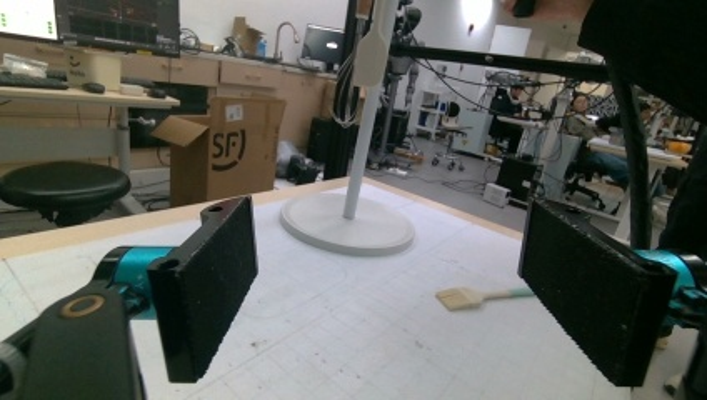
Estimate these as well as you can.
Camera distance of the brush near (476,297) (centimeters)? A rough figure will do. About 41 centimeters from the camera.
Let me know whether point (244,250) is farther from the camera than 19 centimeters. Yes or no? no
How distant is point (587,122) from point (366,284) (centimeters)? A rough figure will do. Close to 362 centimeters.
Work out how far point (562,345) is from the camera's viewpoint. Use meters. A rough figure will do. Around 0.36 meters.
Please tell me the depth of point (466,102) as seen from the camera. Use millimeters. Estimated at 4881 millimeters.
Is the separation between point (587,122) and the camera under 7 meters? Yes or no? yes
